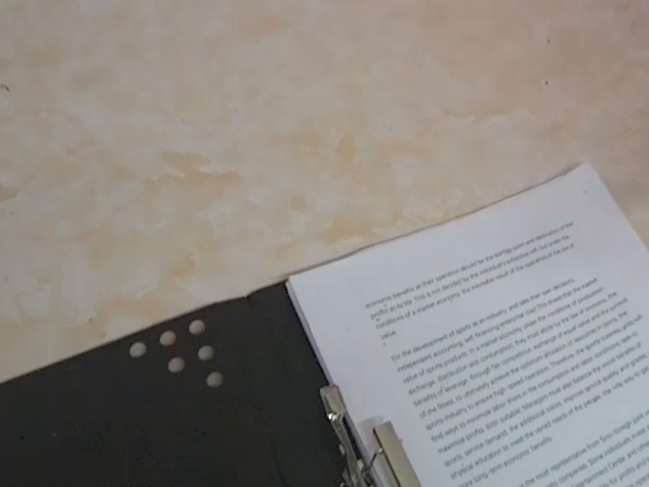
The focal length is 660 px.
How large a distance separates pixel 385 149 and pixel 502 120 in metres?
0.09

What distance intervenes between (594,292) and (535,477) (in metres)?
0.12

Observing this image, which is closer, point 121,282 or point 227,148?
point 121,282

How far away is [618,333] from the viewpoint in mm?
356

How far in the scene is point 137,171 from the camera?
42.2 centimetres

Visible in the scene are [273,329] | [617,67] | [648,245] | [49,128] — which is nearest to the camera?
[273,329]

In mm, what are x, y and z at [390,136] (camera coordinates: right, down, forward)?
(47, -67, 441)

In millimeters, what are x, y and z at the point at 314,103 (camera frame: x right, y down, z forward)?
(-3, -88, 456)

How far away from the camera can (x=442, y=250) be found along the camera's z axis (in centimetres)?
38.9

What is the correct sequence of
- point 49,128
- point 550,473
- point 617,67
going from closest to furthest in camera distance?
1. point 550,473
2. point 49,128
3. point 617,67

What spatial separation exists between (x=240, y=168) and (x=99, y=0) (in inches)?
7.09

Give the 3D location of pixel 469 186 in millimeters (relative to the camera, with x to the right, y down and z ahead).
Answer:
(96, -34, 418)

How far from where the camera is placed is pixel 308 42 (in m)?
0.49

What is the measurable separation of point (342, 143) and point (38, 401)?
0.720 ft

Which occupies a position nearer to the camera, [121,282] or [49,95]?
[121,282]

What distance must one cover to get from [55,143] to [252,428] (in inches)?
8.43

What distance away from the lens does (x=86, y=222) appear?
40.1 centimetres

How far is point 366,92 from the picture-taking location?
0.46 m

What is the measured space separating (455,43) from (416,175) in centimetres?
13.0

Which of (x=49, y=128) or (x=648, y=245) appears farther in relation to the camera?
(x=49, y=128)

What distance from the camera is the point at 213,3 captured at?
1.677 ft

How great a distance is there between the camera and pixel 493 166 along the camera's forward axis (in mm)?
429

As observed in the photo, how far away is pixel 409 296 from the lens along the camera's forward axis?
37.1cm
